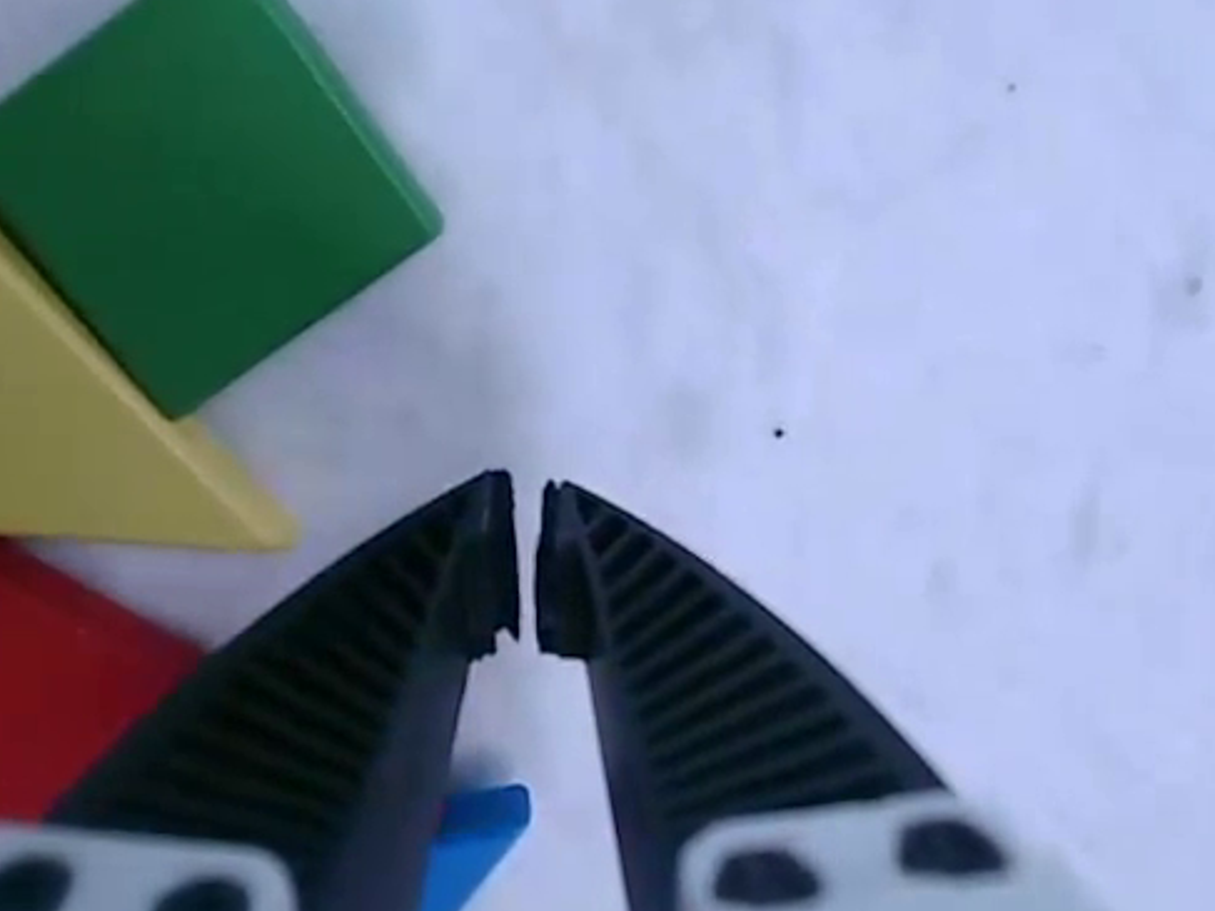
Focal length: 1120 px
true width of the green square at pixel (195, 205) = 3.7 cm
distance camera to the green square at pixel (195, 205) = 11.4 cm
